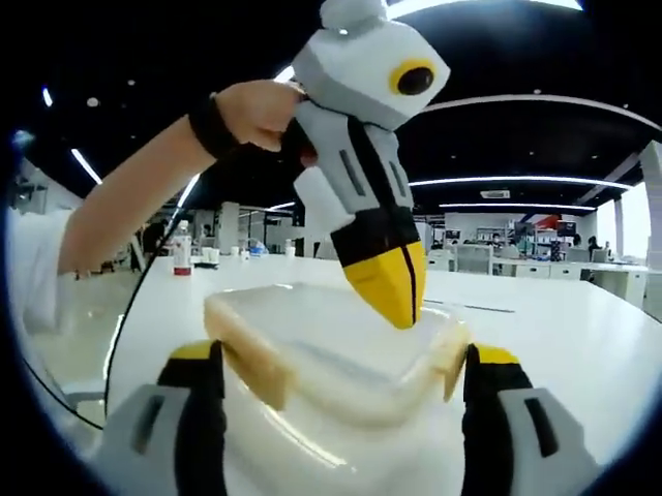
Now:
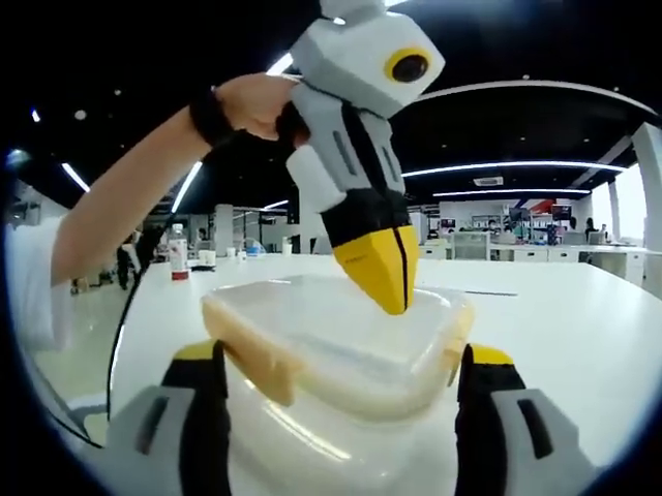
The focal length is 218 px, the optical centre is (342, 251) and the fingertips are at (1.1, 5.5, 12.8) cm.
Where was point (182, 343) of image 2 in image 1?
[180, 341]
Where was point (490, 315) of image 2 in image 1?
[487, 332]
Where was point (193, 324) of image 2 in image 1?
[193, 323]
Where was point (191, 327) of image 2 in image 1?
[190, 324]
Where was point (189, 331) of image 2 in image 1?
[188, 329]
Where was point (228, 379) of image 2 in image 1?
[225, 380]
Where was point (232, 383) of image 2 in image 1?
[229, 384]
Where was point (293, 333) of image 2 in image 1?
[290, 338]
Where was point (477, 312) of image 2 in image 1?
[472, 329]
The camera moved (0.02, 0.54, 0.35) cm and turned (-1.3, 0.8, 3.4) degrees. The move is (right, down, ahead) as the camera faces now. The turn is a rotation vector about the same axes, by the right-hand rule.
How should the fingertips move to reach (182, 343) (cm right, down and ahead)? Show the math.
In image 1: (180, 341)
Lens distortion: too large to triangulate
Depth by eye ≈ 19.1 cm
Right of the camera ≈ -19.3 cm
Down from the camera ≈ 11.1 cm
From the fingertips = (right, down, depth) − fingertips = (-19.3, 11.1, 19.1) − (1.1, 5.5, 12.8) = (-20.4, 5.6, 6.3) cm
Between the fingers? no
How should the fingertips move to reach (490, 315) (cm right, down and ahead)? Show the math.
In image 1: (487, 332)
Lens distortion: too large to triangulate
Depth by eye ≈ 25.5 cm
Right of the camera ≈ 21.6 cm
Down from the camera ≈ 9.4 cm
From the fingertips = (right, down, depth) − fingertips = (21.6, 9.4, 25.5) − (1.1, 5.5, 12.8) = (20.5, 3.9, 12.7) cm
Between the fingers? no
